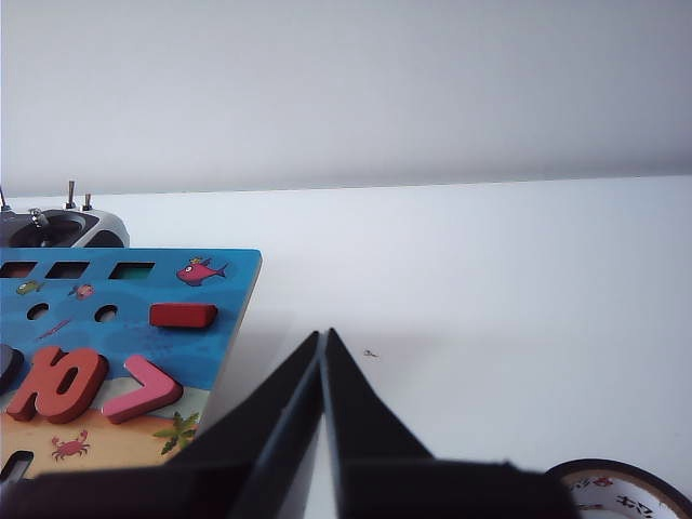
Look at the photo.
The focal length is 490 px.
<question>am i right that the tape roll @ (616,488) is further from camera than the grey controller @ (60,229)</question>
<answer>nope</answer>
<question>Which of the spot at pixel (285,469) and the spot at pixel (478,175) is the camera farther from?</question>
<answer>spot at pixel (478,175)</answer>
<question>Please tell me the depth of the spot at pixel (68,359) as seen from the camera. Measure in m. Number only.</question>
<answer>0.248</answer>
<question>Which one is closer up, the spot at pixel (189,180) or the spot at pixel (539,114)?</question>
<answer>spot at pixel (539,114)</answer>
